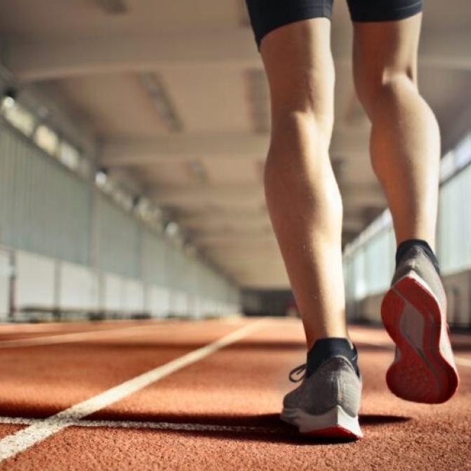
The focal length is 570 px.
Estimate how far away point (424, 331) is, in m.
1.157
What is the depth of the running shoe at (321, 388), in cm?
109.1
